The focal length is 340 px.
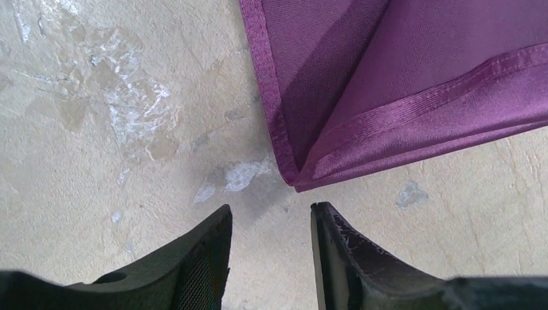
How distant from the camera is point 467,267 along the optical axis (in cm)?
20.9

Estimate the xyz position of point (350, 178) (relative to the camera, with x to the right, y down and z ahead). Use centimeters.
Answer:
(3.6, 1.1, 16.0)

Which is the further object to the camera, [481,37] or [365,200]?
[365,200]

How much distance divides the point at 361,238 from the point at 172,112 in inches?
3.60

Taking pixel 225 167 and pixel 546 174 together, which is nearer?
pixel 225 167

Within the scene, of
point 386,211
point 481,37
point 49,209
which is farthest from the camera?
point 386,211

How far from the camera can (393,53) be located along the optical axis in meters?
0.136

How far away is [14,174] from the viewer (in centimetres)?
15.1

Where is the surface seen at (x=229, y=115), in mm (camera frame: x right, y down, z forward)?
(-19, -17, 149)

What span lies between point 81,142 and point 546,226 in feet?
0.855

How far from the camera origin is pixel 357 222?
183mm

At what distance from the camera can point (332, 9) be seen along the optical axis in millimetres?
130

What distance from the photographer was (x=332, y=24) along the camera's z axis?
132 millimetres

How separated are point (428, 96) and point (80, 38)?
0.137 m

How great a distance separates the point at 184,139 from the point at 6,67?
2.68 inches

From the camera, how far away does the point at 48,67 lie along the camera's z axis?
133mm

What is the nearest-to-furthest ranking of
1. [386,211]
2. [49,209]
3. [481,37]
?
[481,37]
[49,209]
[386,211]

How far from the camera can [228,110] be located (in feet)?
0.484

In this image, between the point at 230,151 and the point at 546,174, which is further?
the point at 546,174

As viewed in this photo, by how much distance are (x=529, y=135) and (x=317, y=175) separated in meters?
0.117

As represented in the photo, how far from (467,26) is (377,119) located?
0.052m

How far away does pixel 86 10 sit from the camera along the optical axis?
126 mm

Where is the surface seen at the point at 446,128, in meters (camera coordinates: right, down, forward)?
(0.076, -0.012, 0.146)
